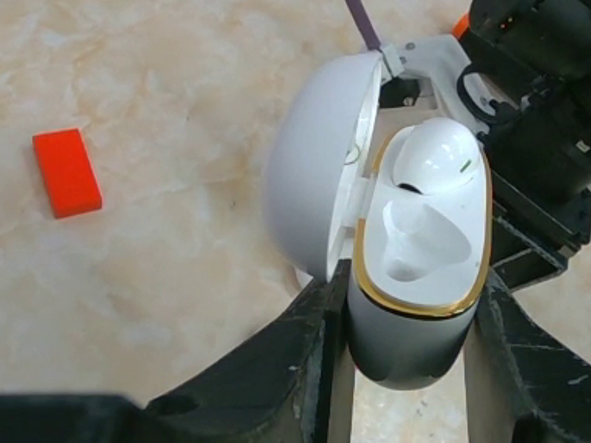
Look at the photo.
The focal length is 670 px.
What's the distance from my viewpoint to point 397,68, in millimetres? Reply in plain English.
Point 397,68 lies at roughly 360mm from the camera.
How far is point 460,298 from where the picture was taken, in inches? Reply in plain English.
The range from the camera to point 460,298 is 4.1in.
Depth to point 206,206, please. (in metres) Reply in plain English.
Looking through the camera, point 206,206 is about 0.434m away.
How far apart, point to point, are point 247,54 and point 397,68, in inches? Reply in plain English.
The actual distance between point 247,54 and point 397,68 is close to 6.6in.
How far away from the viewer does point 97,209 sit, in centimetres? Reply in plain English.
Point 97,209 lies at roughly 41.4cm from the camera.
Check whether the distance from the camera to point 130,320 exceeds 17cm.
Yes.
